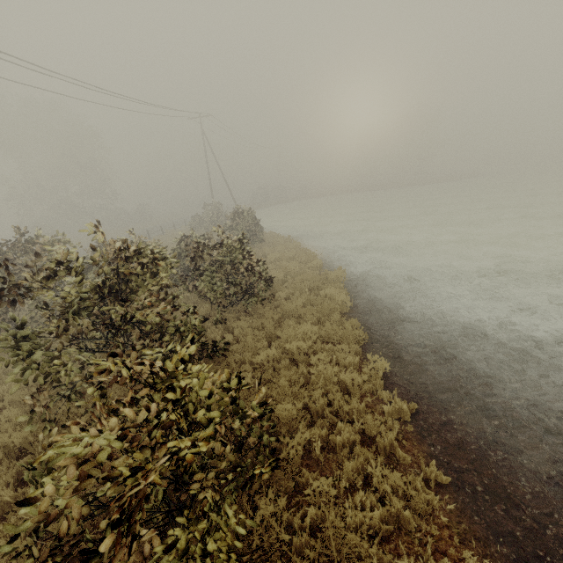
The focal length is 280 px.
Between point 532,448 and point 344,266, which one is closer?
point 532,448

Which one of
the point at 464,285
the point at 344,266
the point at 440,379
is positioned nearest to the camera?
the point at 440,379

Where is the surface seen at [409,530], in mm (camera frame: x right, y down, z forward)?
(1599, 3116, 3518)

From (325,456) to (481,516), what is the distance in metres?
2.10

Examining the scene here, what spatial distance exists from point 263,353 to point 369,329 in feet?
11.0

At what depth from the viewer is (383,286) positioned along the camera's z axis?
10930 millimetres

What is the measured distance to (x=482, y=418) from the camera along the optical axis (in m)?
4.91

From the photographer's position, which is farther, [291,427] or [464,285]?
[464,285]

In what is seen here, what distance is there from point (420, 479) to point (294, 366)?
10.1 ft

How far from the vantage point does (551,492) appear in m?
3.74

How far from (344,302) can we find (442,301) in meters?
3.26

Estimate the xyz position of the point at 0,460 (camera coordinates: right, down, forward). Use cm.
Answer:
(-520, 331, 521)

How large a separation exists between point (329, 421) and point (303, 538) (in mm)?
2062

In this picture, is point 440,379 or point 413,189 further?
point 413,189

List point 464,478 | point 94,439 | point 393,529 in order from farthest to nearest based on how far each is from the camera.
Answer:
point 464,478 → point 393,529 → point 94,439

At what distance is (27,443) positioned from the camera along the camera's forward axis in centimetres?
521

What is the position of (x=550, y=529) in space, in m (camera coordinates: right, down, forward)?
(3.22, 2.97, 3.37)

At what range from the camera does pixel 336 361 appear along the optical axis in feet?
22.2

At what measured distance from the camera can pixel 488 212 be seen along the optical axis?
23.6 meters
